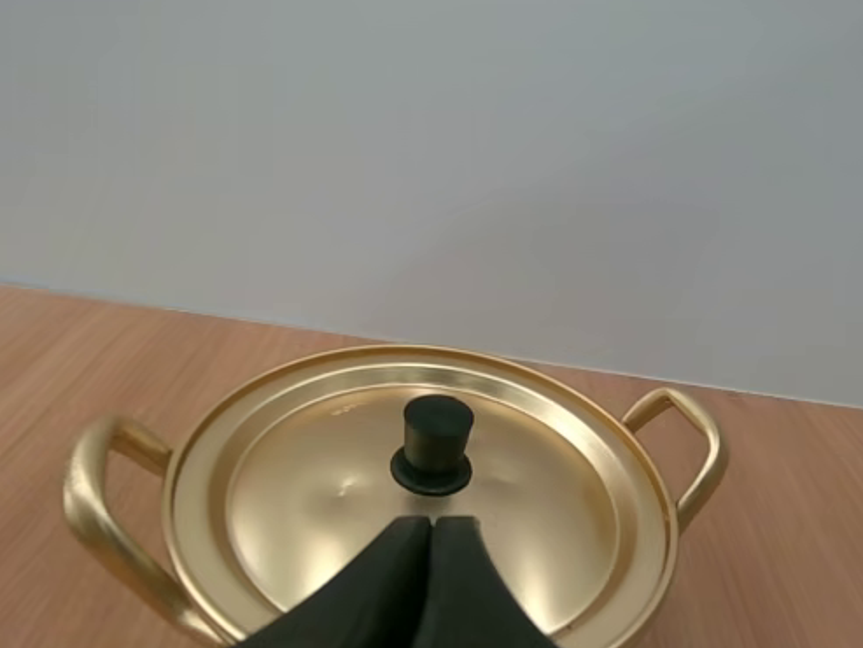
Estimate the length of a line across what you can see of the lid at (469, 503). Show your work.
Real size: about 16.7 cm
Endpoints: (168, 481), (674, 518)
Apparent size = sqrt((674 - 168)^2 + (518 - 481)^2) = 507 px
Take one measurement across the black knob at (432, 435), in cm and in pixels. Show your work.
Real size: about 3.2 cm
Endpoints: (429, 495), (435, 395)
Apparent size = sqrt((435 - 429)^2 + (495 - 395)^2) = 100 px
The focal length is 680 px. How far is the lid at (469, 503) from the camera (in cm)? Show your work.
Distance = focal length * real size / apparent size = 680 * 16.7 / 507 = 22.4 cm
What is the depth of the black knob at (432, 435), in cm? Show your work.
Distance = focal length * real size / apparent size = 680 * 3.2 / 100 = 21.8 cm
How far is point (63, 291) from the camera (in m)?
0.420
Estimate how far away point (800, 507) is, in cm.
36.7
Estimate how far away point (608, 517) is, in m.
0.243
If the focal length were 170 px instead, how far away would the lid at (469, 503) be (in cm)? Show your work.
Distance = focal length * real size / apparent size = 170 * 16.7 / 507 = 5.6 cm
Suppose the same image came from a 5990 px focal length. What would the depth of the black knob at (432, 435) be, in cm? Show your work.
Distance = focal length * real size / apparent size = 5990 * 3.2 / 100 = 191.7 cm
